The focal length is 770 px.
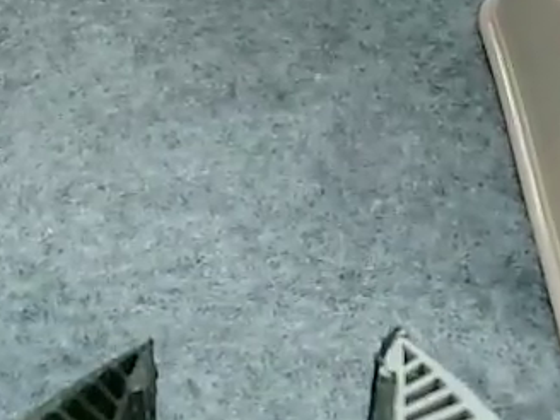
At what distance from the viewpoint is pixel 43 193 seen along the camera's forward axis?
0.24m

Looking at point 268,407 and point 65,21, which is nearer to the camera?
point 268,407

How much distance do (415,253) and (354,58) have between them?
0.238 feet

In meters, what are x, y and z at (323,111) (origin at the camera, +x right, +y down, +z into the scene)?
(0.014, -0.032, 0.254)

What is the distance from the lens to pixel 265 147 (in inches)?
9.74

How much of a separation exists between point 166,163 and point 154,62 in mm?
40

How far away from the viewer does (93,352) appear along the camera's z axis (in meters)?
0.21

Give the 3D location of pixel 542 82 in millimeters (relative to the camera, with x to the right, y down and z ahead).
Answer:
(75, -36, 235)

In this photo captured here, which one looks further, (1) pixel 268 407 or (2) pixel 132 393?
(1) pixel 268 407

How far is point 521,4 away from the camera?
246 millimetres

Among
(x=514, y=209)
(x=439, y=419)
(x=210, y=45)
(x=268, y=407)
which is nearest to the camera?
(x=439, y=419)

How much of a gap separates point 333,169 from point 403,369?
134mm

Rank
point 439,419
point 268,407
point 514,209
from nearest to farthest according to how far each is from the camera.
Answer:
1. point 439,419
2. point 268,407
3. point 514,209

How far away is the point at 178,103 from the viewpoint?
254 mm

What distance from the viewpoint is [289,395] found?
0.21 meters

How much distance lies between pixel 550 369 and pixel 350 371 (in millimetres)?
54

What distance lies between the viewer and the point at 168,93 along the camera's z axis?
256mm

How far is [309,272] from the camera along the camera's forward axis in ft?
0.75

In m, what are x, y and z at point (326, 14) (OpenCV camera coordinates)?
(0.016, -0.067, 0.273)

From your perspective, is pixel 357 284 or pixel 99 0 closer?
pixel 357 284

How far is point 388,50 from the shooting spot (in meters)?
0.27

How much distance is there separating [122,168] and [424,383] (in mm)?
152

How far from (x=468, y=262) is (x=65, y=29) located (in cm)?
15.5
